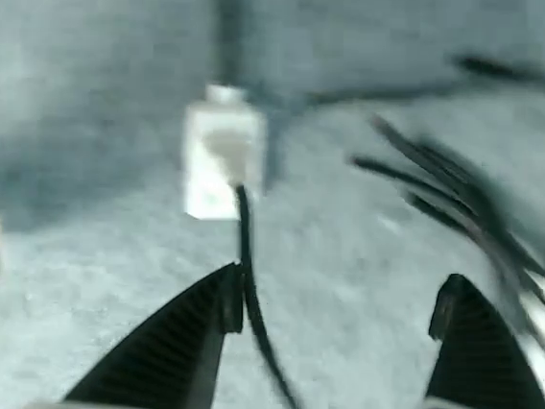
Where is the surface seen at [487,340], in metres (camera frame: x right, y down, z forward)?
(0.046, 0.029, 0.093)

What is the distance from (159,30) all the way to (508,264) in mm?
186

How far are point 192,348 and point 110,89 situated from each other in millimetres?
135

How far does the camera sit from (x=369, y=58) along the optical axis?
17.5cm

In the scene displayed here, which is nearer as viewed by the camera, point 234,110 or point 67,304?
point 234,110

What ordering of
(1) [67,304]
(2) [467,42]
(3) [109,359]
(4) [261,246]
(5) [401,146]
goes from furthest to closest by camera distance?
1. (1) [67,304]
2. (4) [261,246]
3. (5) [401,146]
4. (2) [467,42]
5. (3) [109,359]

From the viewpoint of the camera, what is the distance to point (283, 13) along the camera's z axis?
0.556 feet

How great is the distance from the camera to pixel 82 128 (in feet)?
0.644

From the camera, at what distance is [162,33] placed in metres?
0.176

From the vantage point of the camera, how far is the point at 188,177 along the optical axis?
199 millimetres

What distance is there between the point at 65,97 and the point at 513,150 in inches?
7.79

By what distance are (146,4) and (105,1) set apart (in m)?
0.016

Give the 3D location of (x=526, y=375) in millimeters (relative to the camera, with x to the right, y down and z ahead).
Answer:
(49, 33, 83)

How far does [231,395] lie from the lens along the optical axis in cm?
26.8

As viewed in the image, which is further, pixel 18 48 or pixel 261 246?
pixel 261 246

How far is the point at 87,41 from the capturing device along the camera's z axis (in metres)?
0.179

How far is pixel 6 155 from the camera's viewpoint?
20.3cm

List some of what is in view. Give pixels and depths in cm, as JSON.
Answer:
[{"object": "white socket", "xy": [224, 155], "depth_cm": 18.7}]
